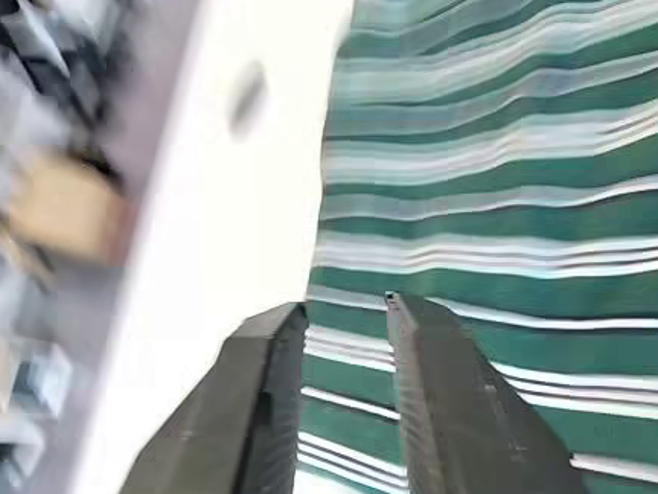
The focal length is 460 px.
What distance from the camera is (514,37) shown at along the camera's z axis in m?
0.218

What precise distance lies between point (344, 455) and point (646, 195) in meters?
0.145

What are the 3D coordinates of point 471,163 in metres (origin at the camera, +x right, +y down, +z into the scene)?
(0.063, -0.036, 0.210)

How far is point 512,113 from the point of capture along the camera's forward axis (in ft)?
0.665

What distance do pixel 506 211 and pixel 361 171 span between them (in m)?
0.083

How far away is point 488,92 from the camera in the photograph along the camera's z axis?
0.218m

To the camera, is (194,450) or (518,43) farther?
(518,43)

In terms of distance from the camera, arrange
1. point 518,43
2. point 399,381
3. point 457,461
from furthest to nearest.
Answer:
point 518,43 > point 399,381 > point 457,461

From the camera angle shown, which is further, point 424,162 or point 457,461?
point 424,162

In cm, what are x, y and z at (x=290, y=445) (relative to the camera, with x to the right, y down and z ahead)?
(-0.6, 3.1, 6.8)

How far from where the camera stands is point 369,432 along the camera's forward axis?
0.606 ft

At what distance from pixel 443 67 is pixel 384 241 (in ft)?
0.305

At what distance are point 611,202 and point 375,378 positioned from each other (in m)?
0.109

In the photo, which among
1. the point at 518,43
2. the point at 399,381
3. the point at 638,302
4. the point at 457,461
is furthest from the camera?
the point at 518,43

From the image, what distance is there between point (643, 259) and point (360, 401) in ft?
0.376

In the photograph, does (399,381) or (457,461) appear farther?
(399,381)

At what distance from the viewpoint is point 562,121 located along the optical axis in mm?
186

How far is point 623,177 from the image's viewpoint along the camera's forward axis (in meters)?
0.163

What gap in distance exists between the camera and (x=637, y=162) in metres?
0.162

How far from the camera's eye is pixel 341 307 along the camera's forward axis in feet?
0.726

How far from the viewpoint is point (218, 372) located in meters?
0.067

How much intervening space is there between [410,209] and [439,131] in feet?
0.133

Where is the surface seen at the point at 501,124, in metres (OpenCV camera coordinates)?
(0.073, -0.052, 0.205)
